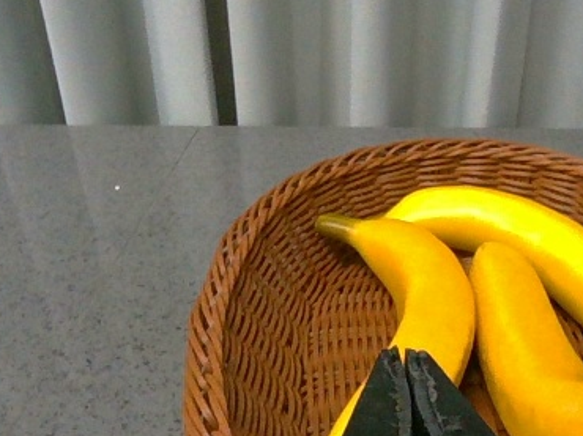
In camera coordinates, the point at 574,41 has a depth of 0.593 m.
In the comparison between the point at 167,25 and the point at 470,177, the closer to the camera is the point at 470,177.
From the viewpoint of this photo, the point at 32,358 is 0.338 m away.
